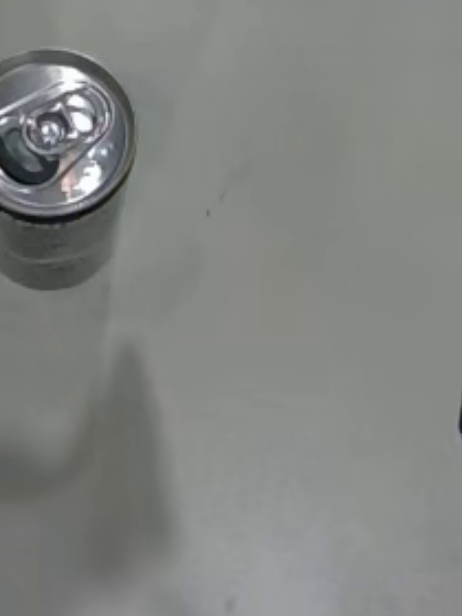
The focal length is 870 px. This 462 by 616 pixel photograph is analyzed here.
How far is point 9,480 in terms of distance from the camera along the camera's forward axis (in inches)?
12.19

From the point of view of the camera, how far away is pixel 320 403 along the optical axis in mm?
340

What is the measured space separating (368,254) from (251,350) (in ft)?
0.207

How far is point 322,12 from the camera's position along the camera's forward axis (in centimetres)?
37.6

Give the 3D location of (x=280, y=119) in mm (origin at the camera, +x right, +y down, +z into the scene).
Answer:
(21, -79, 361)

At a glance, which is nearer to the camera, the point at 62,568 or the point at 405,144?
the point at 62,568

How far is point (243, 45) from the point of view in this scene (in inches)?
14.37

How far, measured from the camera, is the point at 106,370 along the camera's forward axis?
0.324 meters

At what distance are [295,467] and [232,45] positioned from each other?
17.4 cm

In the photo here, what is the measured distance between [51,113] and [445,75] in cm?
21.0

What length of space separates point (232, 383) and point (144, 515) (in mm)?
57

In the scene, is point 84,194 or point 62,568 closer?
point 84,194

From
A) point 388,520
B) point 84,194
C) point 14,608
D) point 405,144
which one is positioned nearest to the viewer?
point 84,194

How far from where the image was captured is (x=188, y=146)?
0.349m

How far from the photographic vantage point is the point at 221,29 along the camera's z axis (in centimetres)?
36.4

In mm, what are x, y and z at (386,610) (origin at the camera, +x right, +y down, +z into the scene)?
(53, 103, 330)

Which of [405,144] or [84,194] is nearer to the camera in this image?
[84,194]

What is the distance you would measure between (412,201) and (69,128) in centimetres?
17.6

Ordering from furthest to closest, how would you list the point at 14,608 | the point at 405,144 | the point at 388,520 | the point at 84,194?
1. the point at 405,144
2. the point at 388,520
3. the point at 14,608
4. the point at 84,194

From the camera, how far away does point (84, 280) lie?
32.9cm

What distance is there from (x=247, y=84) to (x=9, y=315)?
5.44 inches

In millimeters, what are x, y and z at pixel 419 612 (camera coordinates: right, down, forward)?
(65, 104, 332)

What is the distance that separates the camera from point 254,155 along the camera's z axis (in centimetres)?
35.5
